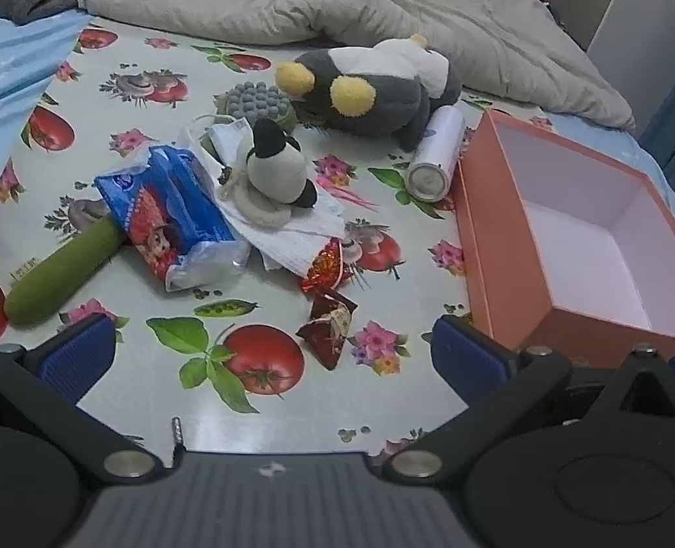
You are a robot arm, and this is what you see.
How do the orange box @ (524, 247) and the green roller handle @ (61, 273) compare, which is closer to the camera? The green roller handle
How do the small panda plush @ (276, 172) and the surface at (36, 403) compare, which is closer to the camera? The surface at (36, 403)
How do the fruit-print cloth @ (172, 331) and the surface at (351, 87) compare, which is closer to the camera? The fruit-print cloth @ (172, 331)
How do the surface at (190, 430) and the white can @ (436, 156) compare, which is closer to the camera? The surface at (190, 430)
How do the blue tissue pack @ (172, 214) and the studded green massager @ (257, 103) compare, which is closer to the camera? The blue tissue pack
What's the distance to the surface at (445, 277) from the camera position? 53.4 cm
